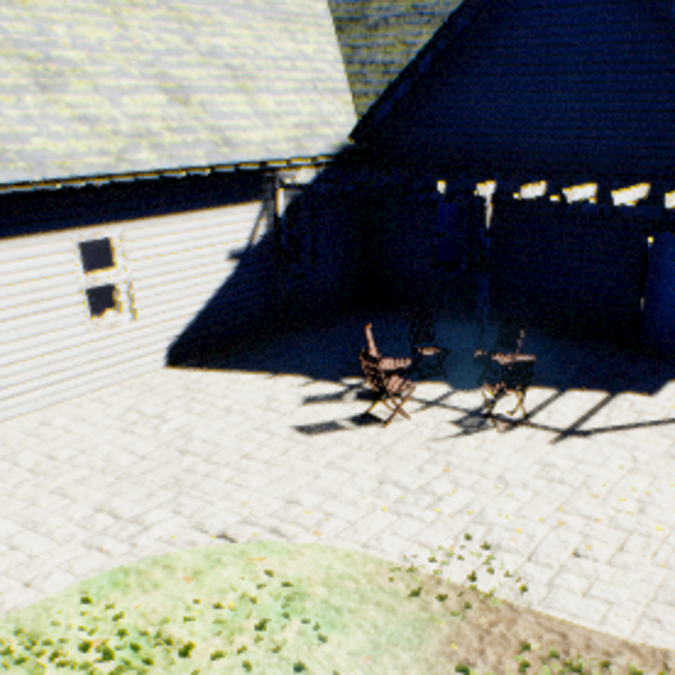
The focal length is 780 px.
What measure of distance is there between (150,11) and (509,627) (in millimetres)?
15409

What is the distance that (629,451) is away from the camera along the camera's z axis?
10753mm

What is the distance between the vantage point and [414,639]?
22.6 feet

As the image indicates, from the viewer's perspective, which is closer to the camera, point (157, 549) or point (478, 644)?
point (478, 644)

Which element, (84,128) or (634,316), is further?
(634,316)

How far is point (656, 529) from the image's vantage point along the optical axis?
856 cm

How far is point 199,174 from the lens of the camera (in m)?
15.0

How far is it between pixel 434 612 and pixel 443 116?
1288 cm

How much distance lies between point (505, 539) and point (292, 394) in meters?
5.87

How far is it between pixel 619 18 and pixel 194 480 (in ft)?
37.4

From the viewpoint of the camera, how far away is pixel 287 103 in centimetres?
1854

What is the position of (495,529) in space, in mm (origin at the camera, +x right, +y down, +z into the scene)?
(1857, 2257, 8794)

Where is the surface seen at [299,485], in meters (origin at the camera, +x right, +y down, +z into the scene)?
(-0.48, 1.98, 10.21)

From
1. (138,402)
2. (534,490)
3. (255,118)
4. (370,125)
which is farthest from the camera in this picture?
(370,125)

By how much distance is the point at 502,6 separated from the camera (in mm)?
16553

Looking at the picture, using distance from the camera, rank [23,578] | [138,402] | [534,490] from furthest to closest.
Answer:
[138,402]
[534,490]
[23,578]

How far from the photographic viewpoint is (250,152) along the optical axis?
53.8 ft

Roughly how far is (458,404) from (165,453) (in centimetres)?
472

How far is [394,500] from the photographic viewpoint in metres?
9.66

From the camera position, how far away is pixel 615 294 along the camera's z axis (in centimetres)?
1616

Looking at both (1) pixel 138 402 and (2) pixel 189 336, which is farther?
(2) pixel 189 336

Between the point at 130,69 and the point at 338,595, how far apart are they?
11869mm

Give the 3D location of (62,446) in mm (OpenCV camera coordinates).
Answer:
(-3975, 1683, 11870)
